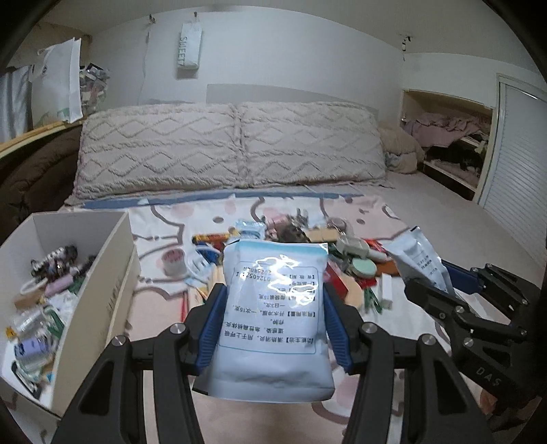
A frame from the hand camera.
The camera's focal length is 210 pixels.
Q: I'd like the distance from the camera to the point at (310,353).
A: approximately 8.8 cm
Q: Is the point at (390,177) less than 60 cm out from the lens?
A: nope
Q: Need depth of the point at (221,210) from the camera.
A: approximately 49.1 cm
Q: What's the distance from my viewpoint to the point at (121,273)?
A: approximately 24.6 cm
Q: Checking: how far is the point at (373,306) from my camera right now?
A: approximately 29.2 cm
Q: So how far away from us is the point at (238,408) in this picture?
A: approximately 16.6 cm
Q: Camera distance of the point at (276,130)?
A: approximately 74.9 cm
